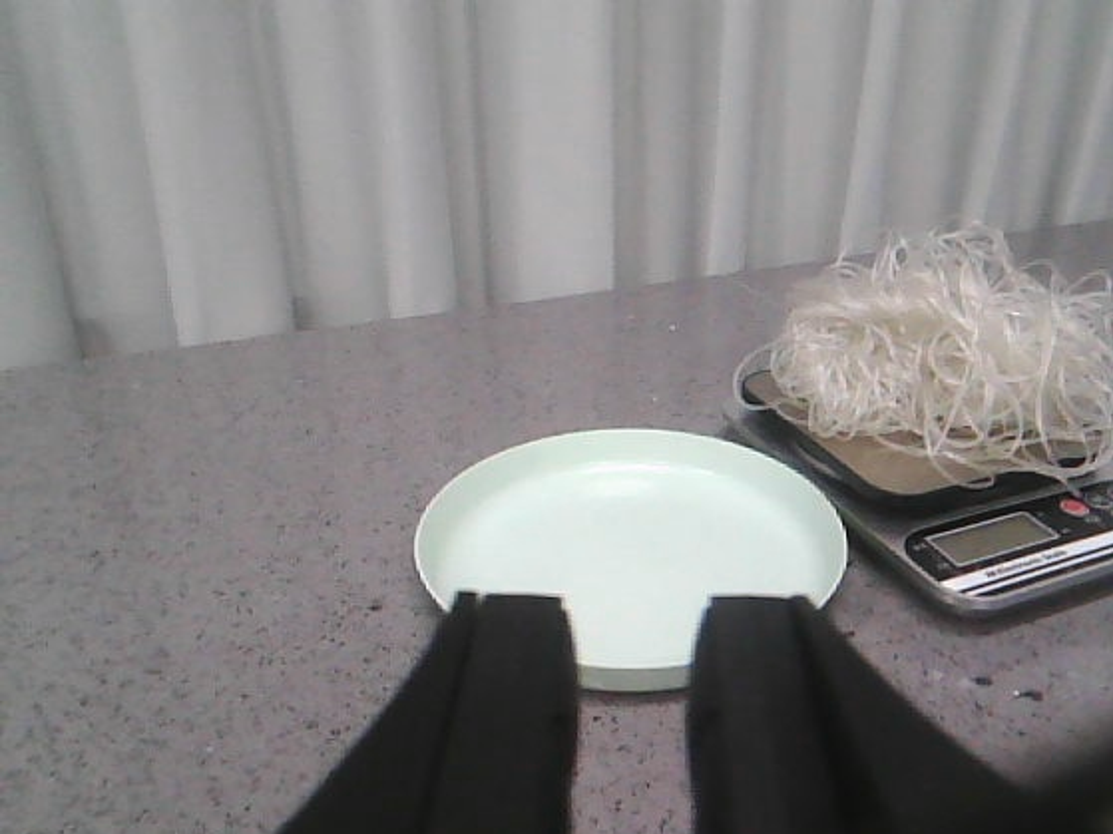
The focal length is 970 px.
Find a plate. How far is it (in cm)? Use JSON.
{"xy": [630, 522], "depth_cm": 45.7}
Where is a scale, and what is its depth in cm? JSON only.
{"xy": [1016, 542], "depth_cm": 41.5}
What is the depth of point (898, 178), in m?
0.880
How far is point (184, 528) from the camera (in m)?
0.460
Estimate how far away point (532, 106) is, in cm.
71.0
